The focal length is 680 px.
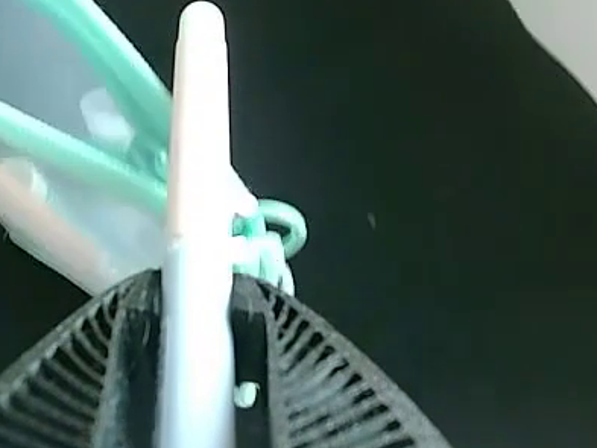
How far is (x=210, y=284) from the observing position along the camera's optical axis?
0.128 metres

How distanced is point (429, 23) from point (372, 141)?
12.7 centimetres

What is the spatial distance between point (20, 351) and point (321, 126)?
227 millimetres

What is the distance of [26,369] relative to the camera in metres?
0.098

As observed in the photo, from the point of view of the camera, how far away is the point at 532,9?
1.749 ft

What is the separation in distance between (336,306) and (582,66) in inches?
10.98

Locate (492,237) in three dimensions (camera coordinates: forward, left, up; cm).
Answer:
(44.3, -12.2, -0.8)

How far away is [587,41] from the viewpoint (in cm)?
50.4

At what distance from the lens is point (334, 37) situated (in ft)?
1.592

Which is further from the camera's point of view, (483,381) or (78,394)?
(483,381)

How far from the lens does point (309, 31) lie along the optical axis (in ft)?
1.581

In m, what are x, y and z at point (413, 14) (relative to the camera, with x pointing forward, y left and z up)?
(0.518, -0.087, 0.158)

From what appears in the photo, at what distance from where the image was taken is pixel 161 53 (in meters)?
0.435

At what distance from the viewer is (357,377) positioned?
0.343 feet

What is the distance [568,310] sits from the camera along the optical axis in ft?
1.423

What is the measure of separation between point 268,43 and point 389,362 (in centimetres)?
22.7

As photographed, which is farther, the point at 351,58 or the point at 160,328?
the point at 351,58

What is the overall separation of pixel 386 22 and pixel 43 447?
46.6cm

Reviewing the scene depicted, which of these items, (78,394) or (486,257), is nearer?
(78,394)

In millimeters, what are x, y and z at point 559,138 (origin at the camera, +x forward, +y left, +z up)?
(498, -183, 60)

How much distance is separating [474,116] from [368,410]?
1.372 ft
